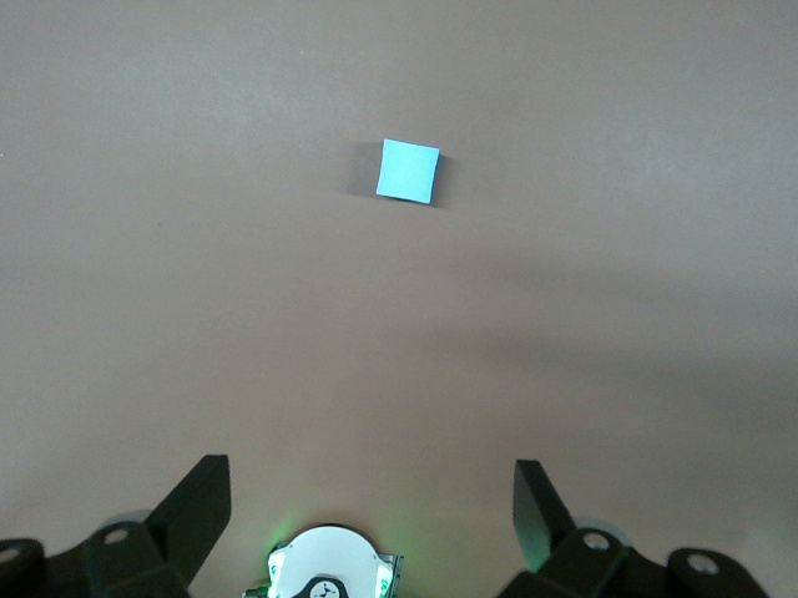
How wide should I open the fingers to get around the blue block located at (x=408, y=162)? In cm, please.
I'd put it at 5.7 cm.

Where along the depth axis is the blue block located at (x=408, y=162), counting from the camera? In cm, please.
The blue block located at (x=408, y=162) sits about 52.5 cm away.

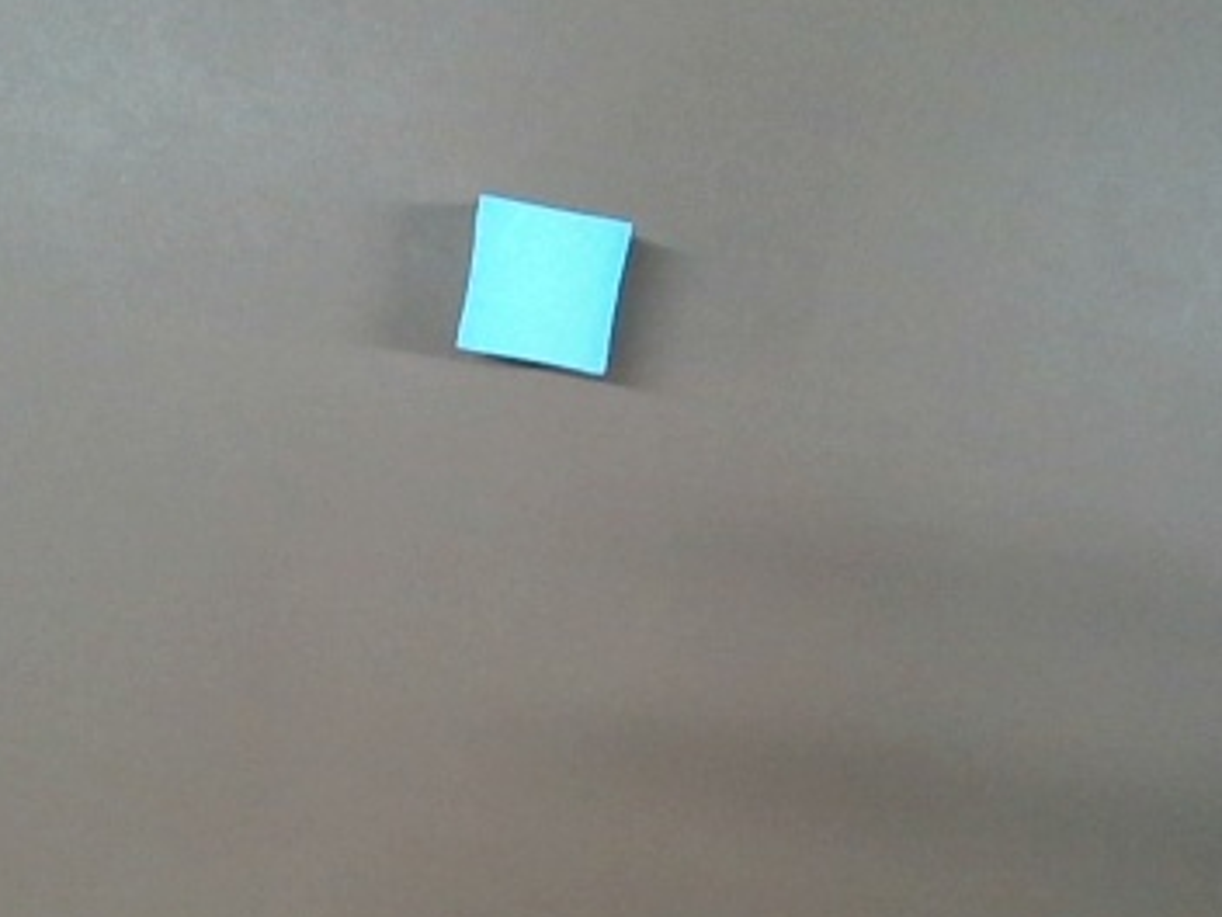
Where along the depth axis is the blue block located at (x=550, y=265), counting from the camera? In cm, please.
The blue block located at (x=550, y=265) sits about 52.5 cm away.

